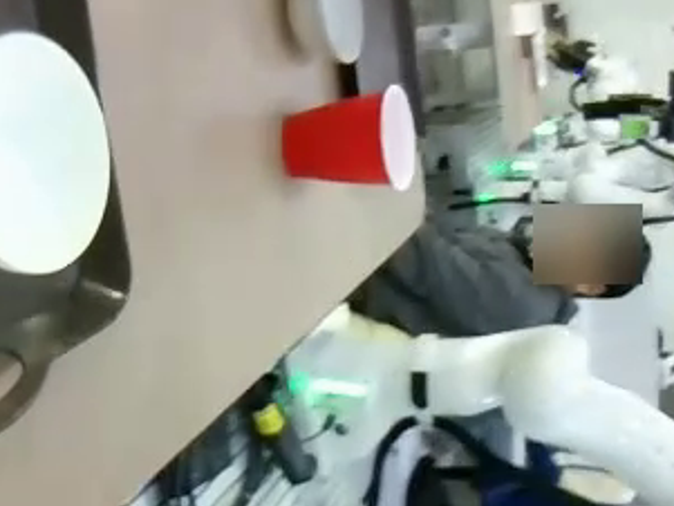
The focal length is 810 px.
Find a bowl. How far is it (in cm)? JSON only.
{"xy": [10, 142], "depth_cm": 34.4}
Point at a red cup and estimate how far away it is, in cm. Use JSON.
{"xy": [354, 142], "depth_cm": 71.0}
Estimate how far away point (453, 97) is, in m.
2.933
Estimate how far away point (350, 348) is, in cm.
115.5
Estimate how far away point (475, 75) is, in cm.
286.7
